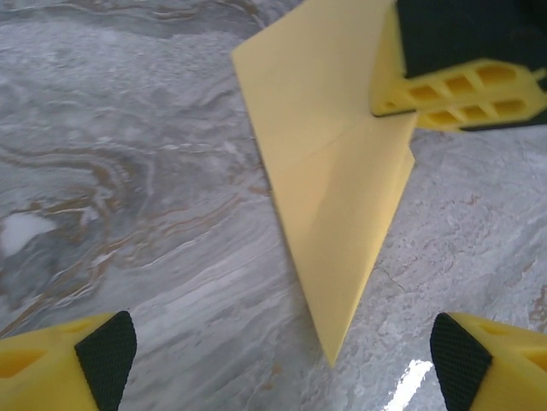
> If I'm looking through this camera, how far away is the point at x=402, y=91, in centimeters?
About 12.1 cm.
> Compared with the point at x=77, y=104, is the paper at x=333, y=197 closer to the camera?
Yes.
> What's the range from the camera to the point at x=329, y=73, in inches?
About 6.9 in.
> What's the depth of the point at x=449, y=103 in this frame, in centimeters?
About 12.0 cm.
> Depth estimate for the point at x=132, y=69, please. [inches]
About 7.7 in.
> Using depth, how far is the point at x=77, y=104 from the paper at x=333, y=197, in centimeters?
About 14.6 cm.
